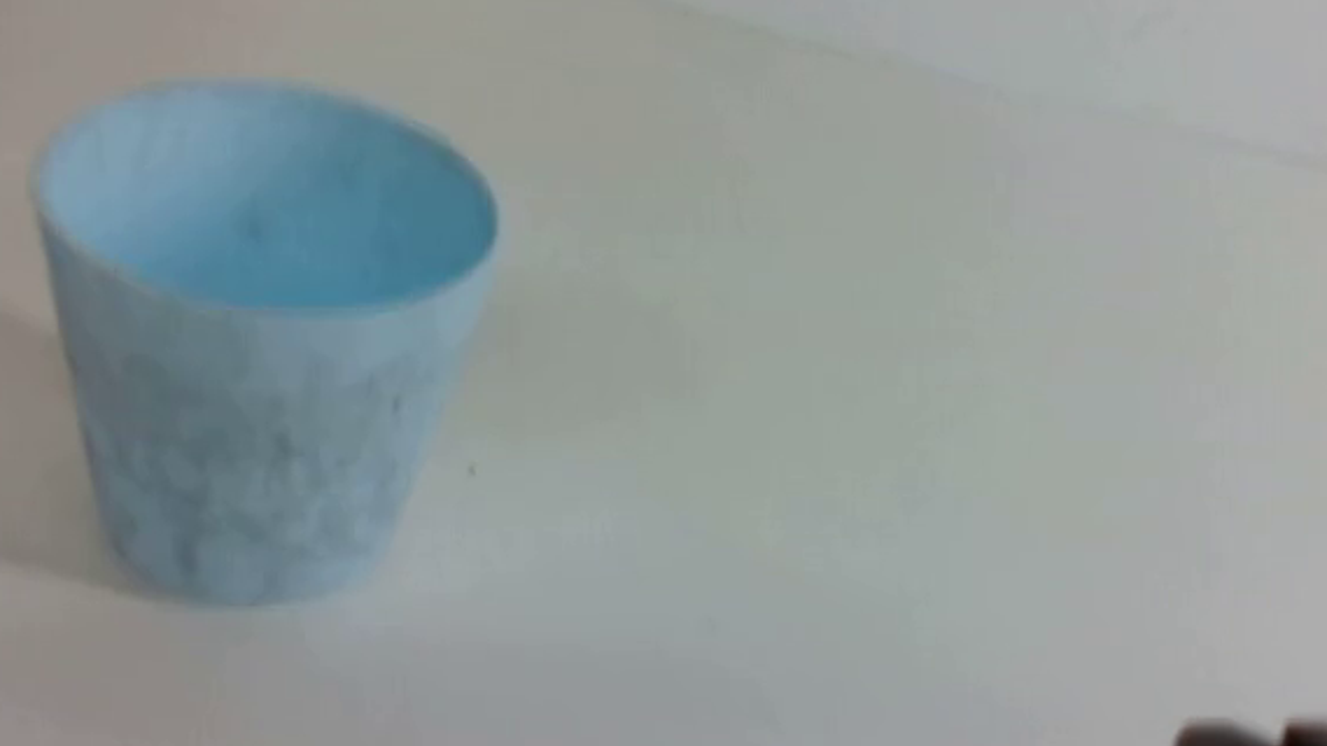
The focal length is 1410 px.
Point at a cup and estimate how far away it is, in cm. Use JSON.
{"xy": [257, 341], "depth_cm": 22.7}
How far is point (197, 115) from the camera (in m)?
0.27
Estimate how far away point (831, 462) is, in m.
0.38
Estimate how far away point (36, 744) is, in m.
0.25
